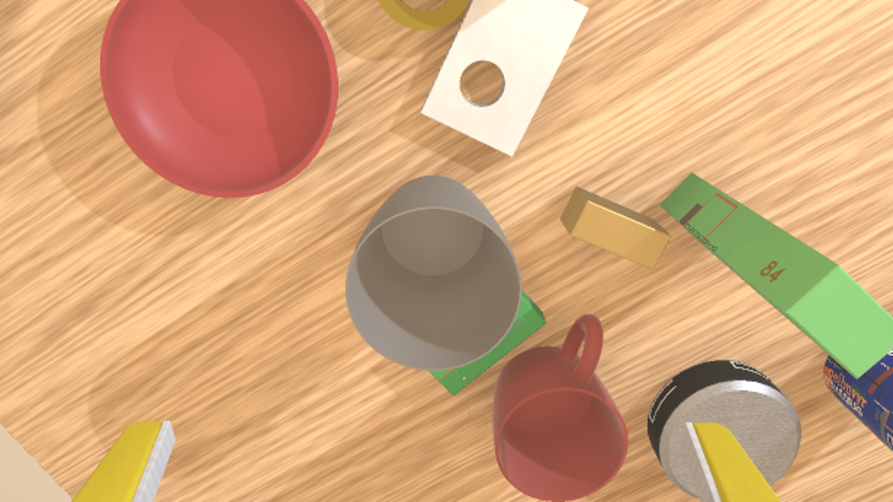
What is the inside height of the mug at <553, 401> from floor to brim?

Approx. 0.059 m

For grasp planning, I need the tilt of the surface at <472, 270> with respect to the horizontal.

Approx. 82 deg

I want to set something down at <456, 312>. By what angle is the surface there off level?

Approx. 84 deg

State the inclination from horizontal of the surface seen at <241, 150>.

Approx. 24 deg

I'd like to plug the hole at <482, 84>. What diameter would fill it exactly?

Approx. 0.024 m

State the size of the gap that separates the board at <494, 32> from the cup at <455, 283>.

Approx. 0.025 m

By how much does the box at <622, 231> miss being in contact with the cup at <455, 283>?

Approx. 0.039 m

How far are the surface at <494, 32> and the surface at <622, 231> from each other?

Approx. 0.125 m

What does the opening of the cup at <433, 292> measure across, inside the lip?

Approx. 0.077 m

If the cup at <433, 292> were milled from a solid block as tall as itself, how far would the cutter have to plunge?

Approx. 0.100 m

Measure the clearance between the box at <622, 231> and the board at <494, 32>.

Approx. 0.043 m

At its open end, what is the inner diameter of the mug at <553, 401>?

Approx. 0.070 m

